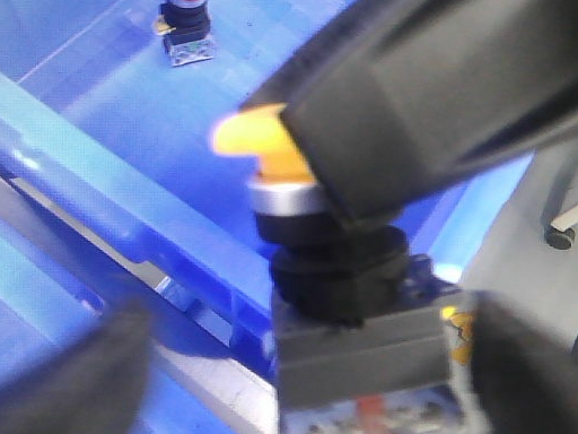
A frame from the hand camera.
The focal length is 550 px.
Q1. Is pixel x=55, y=131 or is pixel x=394, y=384 the farther one from the camera? Answer in JSON.
A1. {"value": "pixel x=55, y=131"}

Q2. Estimate the real-world distance between pixel x=55, y=131 and pixel x=465, y=106. Report lengths in cm. Answer in JSON.
A2. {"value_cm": 18.4}

Q3. What is the true 3D distance from pixel x=314, y=280 to pixel x=394, y=384? Report lengths in cm. Answer in JSON.
A3. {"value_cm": 2.6}

Q4. Depth to pixel x=465, y=106, please. Report lengths in cm. Answer in JSON.
A4. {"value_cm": 10.2}

